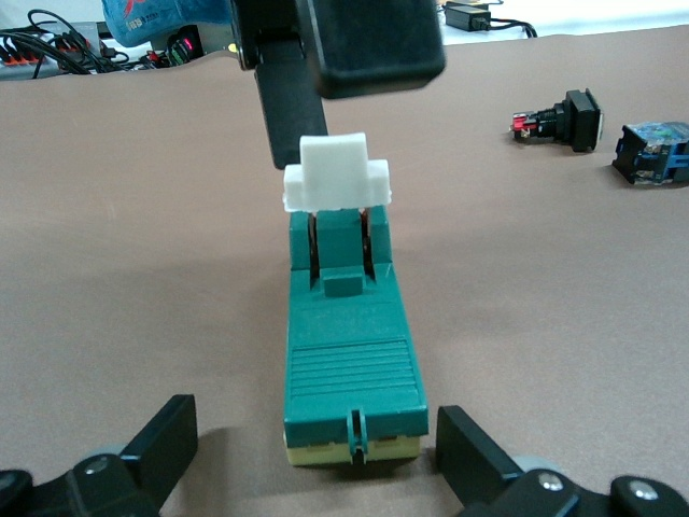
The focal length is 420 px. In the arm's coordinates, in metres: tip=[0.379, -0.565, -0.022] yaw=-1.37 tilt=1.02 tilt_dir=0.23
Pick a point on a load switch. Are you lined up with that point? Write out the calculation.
Load switch: pixel (350, 334)
Going straight down, the gripper lands at: (321, 420)
Gap right in the picture ≈ 0.014 m
Gap up in the picture ≈ 0.006 m
Picture right, in the arm's axes = (cos(yaw), sin(yaw)) = (cos(-1.37), sin(-1.37)) = (0.199, -0.980)
Picture up, in the arm's axes = (-sin(yaw), cos(yaw)) = (0.980, 0.199)
Move = gap right × picture right + gap up × picture up = 0.014 × (0.199, -0.980) + 0.006 × (0.980, 0.199) = (0.009, -0.013) m
Goal = tip + move = (0.379, -0.565) + (0.009, -0.013) = (0.388, -0.578) m
Length of the move = √(0.009² + (-0.013)²) = 0.016 m
Lined up (within 0.02 m)? 0.016 < 0.02, so yes
